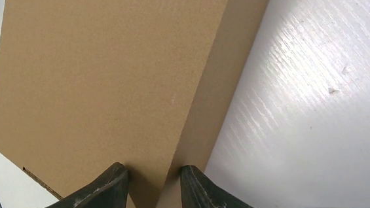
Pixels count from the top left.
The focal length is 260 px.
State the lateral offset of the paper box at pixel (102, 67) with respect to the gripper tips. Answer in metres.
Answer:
0.03 m left
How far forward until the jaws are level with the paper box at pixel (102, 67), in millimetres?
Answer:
49 mm
